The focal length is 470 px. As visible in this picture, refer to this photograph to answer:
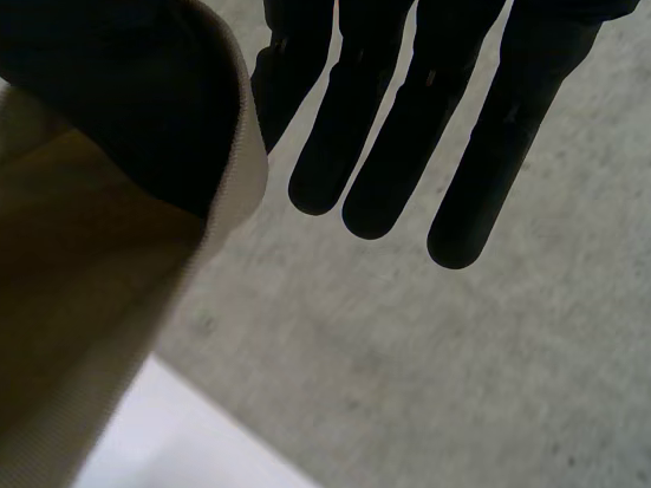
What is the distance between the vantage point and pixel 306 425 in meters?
0.554

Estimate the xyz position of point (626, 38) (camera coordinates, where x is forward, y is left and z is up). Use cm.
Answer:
(51.5, -32.6, 22.3)

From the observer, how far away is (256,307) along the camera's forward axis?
1.828ft

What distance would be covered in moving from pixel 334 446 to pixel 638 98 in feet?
1.699

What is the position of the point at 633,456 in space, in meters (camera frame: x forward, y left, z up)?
(0.516, -0.340, -0.235)

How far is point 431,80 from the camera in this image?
124 millimetres

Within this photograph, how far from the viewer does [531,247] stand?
525 millimetres

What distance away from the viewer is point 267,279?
1.821ft

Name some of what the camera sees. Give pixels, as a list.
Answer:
- tan shorts (43,329)

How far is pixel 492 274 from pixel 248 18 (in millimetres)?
414

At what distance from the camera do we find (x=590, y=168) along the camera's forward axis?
52.0 centimetres

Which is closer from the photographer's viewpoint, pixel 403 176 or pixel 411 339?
pixel 403 176

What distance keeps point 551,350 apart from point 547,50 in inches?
19.58

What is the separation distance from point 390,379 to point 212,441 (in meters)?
0.211

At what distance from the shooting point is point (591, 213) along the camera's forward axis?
20.44 inches

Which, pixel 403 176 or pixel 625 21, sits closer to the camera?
pixel 403 176

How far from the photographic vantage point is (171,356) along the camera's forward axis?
1.869 feet

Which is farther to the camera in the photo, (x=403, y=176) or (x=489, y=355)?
(x=489, y=355)
